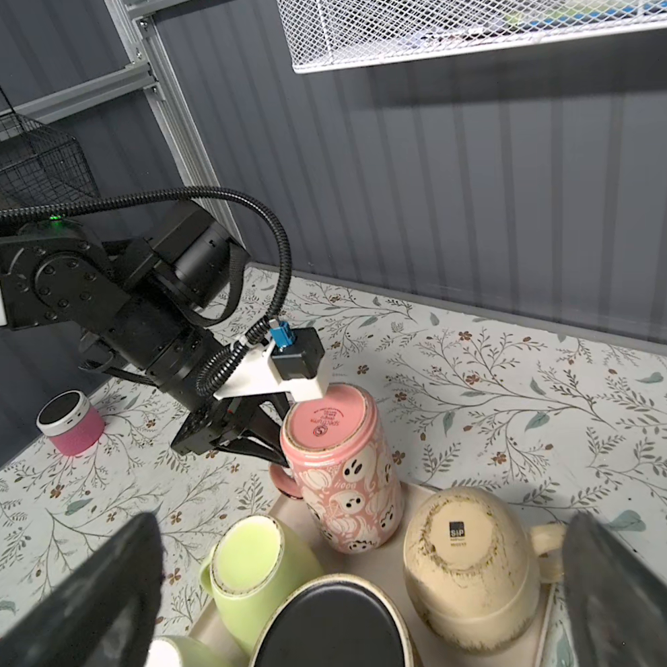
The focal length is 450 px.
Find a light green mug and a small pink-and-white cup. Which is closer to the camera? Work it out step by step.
Light green mug: pixel (262, 562), depth ≈ 33.1 cm
Small pink-and-white cup: pixel (69, 421), depth ≈ 59.1 cm
Depths: 33.1 < 59.1
Answer: light green mug
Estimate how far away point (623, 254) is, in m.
0.51
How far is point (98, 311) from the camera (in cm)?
32.5
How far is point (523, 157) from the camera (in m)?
0.52
